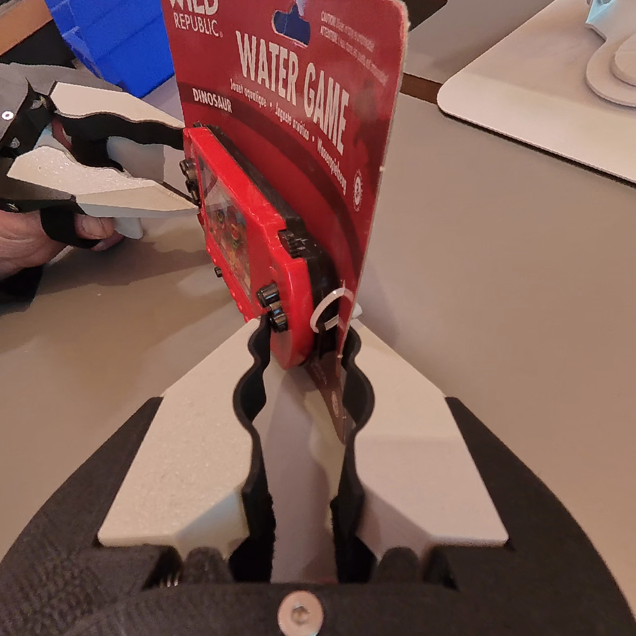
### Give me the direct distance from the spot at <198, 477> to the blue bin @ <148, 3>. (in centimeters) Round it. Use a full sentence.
The direct distance between the spot at <198, 477> and the blue bin @ <148, 3> works out to 55 centimeters.

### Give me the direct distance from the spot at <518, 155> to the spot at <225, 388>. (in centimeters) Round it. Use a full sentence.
The direct distance between the spot at <518, 155> and the spot at <225, 388> works out to 23 centimeters.

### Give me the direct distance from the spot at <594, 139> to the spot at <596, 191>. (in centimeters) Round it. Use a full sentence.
The direct distance between the spot at <594, 139> and the spot at <596, 191> works out to 4 centimeters.

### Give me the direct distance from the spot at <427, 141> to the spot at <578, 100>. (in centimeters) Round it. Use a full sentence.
The direct distance between the spot at <427, 141> and the spot at <578, 100> works out to 9 centimeters.

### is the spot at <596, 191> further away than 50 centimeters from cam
nope

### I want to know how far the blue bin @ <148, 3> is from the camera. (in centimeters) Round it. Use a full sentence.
The z-distance from the camera to the blue bin @ <148, 3> is 44 centimeters.

